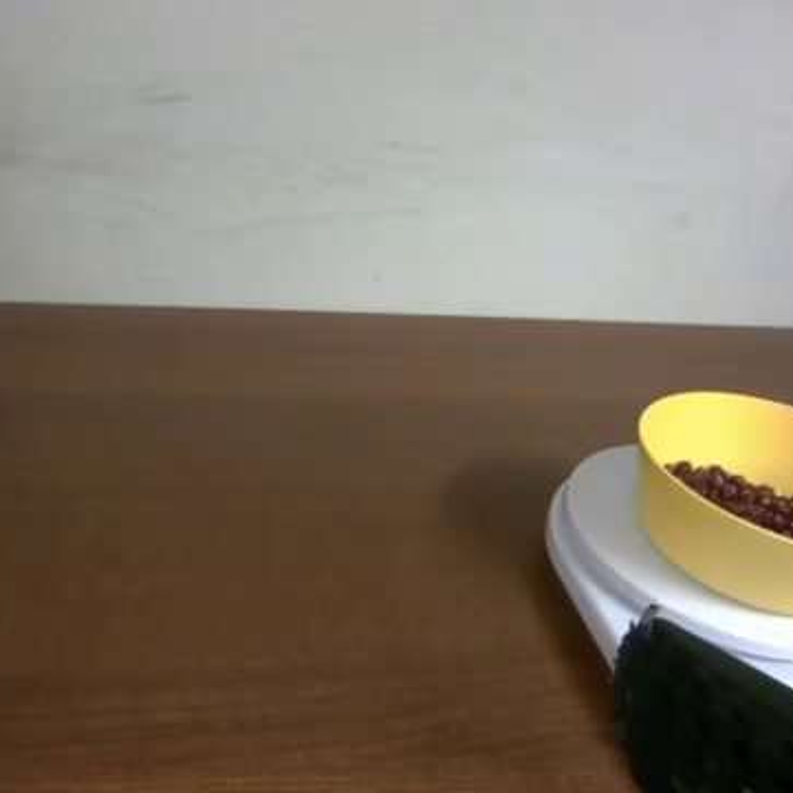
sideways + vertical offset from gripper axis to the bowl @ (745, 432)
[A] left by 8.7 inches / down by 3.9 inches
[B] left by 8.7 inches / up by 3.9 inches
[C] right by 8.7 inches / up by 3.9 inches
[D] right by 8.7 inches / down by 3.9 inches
[D] right by 8.7 inches / down by 3.9 inches
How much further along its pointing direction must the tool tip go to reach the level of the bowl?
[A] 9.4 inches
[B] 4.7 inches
[A] 9.4 inches
